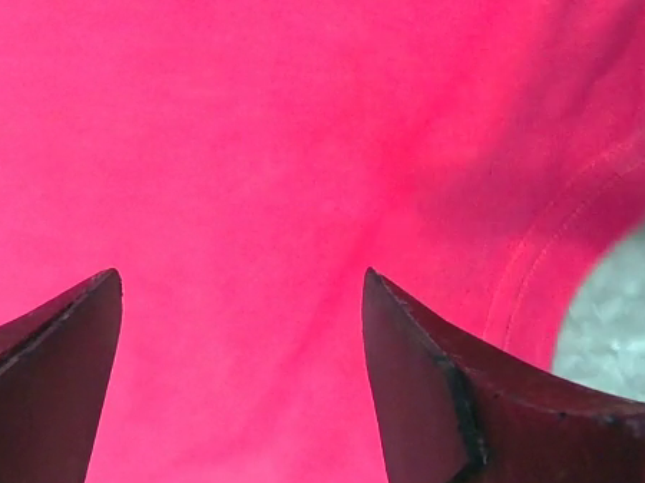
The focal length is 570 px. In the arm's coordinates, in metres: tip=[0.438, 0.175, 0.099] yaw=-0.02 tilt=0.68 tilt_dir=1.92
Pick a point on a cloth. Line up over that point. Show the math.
Cloth: at (234, 89)
Spot straight below the gripper: (303, 214)
Error right in the image ≈ -0.028 m
Error up in the image ≈ 0.047 m
Image right, in the arm's axes = (cos(yaw), sin(yaw)) = (cos(-0.02), sin(-0.02)) = (1.000, -0.020)
Image up, in the arm's axes = (-sin(yaw), cos(yaw)) = (0.020, 1.000)
Move = error right * image right + error up * image up = -0.028 * (1.000, -0.020) + 0.047 * (0.020, 1.000) = (-0.027, 0.048) m
Goal = tip + move = (0.438, 0.175) + (-0.027, 0.048) = (0.411, 0.223) m
Distance to move = sqrt((-0.027)^2 + 0.048^2) = 0.055 m
Lined up before moving (within 0.02 m)? 0.055 >= 0.02, so no
